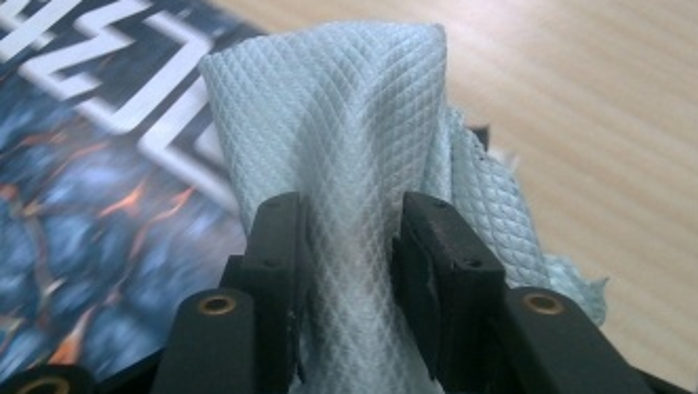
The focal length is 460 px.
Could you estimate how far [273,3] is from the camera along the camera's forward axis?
15.9cm

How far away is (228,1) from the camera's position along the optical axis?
0.512ft

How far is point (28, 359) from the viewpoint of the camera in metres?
0.091

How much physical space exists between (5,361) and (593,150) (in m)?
0.172

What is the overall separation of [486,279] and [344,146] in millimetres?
35

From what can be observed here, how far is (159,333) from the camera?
0.098 m

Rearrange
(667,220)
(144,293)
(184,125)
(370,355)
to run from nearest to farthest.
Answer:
(370,355) < (144,293) < (184,125) < (667,220)

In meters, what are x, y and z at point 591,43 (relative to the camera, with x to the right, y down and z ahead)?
(0.088, -0.056, 0.176)

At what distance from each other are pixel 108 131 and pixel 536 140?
12.9cm

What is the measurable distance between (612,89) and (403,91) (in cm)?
10.9

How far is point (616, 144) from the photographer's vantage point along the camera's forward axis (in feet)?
0.517

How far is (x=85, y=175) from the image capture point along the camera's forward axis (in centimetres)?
11.1

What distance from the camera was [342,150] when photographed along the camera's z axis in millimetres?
88

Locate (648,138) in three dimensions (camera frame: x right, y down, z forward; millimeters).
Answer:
(99, -20, 161)

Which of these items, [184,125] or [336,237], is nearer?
[336,237]

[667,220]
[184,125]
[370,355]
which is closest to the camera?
[370,355]

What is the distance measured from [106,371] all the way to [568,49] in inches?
7.00

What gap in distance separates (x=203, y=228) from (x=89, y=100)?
0.166 ft

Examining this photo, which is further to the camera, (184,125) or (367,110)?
(184,125)

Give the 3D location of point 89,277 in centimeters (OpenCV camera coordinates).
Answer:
(-6.0, 1.9, 10.1)

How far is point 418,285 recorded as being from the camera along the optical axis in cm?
8.3

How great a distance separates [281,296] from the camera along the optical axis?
0.226 ft
